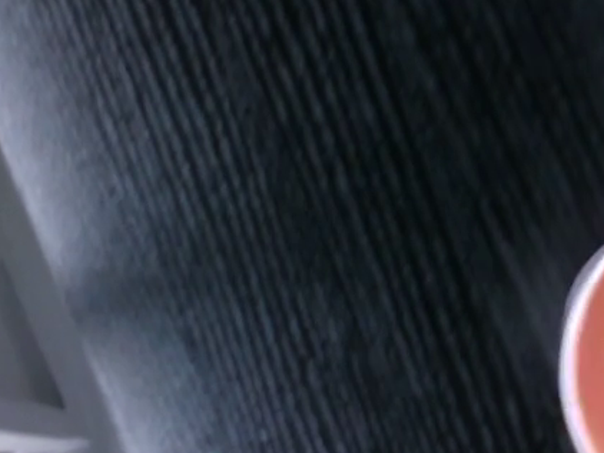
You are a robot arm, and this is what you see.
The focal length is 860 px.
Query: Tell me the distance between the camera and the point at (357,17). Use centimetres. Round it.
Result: 25
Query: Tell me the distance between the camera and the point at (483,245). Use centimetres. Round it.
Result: 25
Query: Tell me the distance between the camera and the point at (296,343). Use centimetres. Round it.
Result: 25
